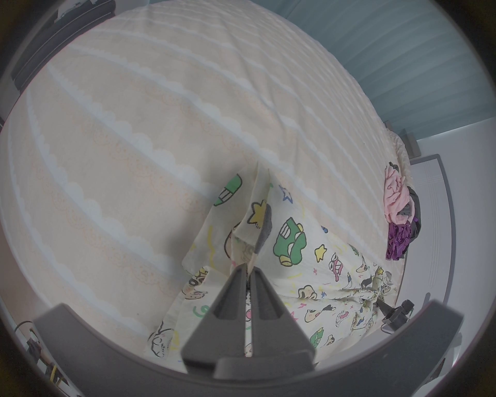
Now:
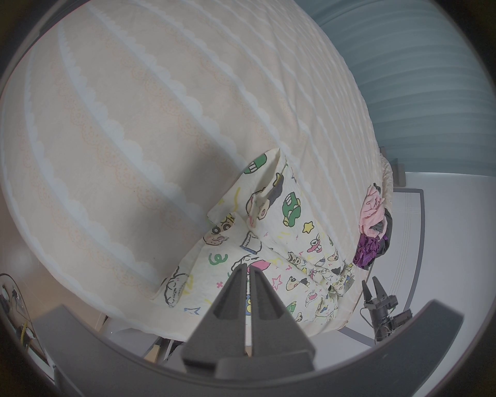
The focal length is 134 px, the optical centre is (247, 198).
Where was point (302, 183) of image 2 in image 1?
[303, 193]
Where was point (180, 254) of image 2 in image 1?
[163, 308]
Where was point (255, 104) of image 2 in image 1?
[217, 114]
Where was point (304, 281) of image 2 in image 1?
[328, 307]
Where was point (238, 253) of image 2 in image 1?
hidden
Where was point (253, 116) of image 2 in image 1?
[217, 129]
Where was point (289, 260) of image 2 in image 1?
[301, 298]
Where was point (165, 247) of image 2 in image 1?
[145, 302]
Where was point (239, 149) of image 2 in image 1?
[204, 175]
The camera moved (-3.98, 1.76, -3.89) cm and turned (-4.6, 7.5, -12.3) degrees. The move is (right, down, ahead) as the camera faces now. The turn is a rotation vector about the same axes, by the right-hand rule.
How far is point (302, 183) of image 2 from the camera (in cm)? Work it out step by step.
Same point in image 1: (303, 193)
Lens distortion: small
Without the rotation = (303, 193) rotated by (4.6, -7.5, 12.3) degrees = (285, 192)
Disparity in x = 285 − 302 = -17 px
Pixels from centre = 285 − 247 = 38 px
Depth = (focal length × move right − pixels from centre × move ahead) ÷ disparity = (134 × (-3.98) − 38 × (-3.89)) ÷ (-17) = (-533.32 − (-147.82)) ÷ (-17) = -385.5 ÷ (-17) = 22.7 cm
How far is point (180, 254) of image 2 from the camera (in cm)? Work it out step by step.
Same point in image 1: (163, 308)
Lens distortion: too large to triangulate
Estimated depth ≈ 12.2 cm
